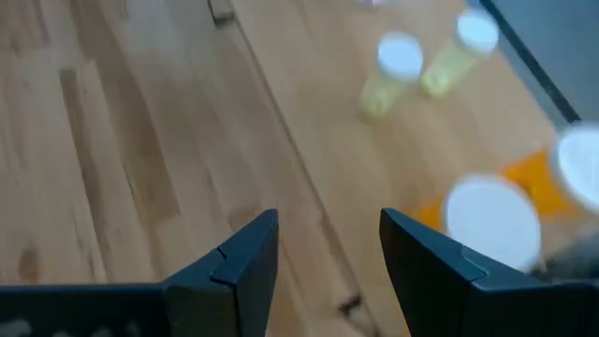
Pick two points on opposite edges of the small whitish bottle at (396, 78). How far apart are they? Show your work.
Real size ≈ 2.3 cm
Edges: (374, 71), (412, 84)
Apparent size = √((412 - 374)² + (84 - 71)²) = 40 px
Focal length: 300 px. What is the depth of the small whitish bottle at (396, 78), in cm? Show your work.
Distance from the camera = focal length × real size / apparent size = 300 × 2.3 / 40 = 17.2 cm
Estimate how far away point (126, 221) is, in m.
0.32
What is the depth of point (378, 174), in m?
0.21
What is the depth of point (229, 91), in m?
0.38
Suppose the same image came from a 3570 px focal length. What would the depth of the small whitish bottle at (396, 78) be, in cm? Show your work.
Distance from the camera = focal length × real size / apparent size = 3570 × 2.3 / 40 = 205.3 cm
